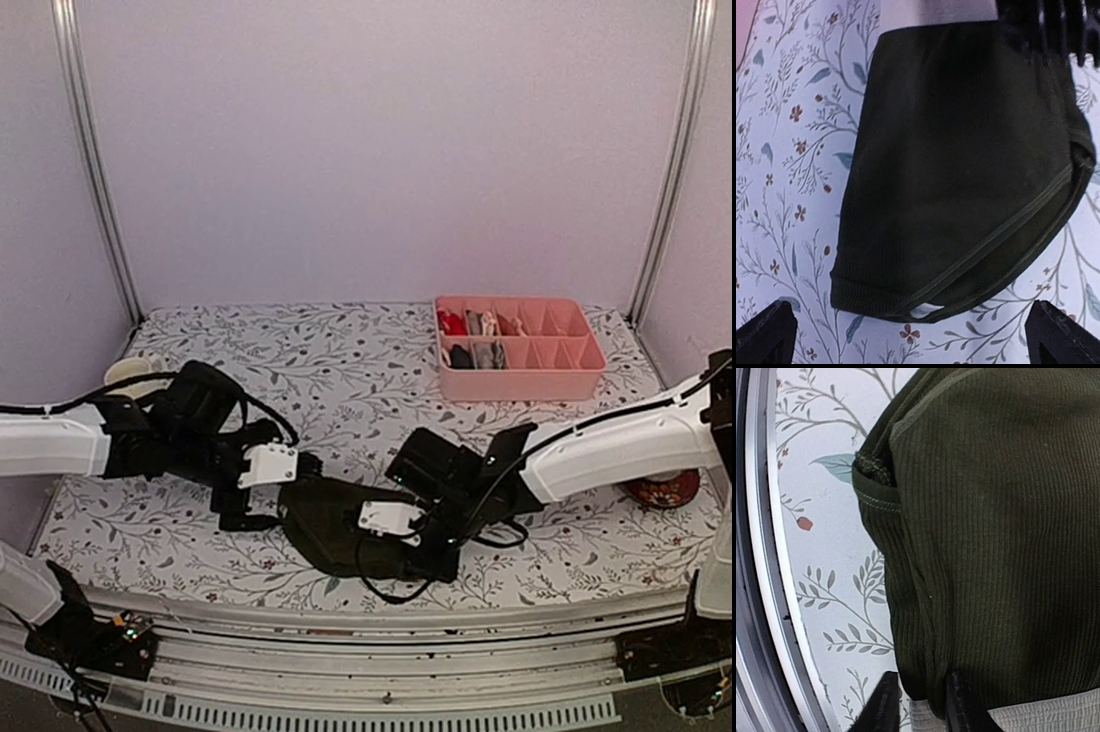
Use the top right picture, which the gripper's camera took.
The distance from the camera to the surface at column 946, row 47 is 17 centimetres.
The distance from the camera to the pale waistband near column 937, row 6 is 18 centimetres.
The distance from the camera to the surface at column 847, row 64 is 23 centimetres.
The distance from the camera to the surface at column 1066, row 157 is 14 centimetres.
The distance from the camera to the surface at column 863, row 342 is 19 centimetres.
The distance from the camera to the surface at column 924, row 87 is 18 centimetres.
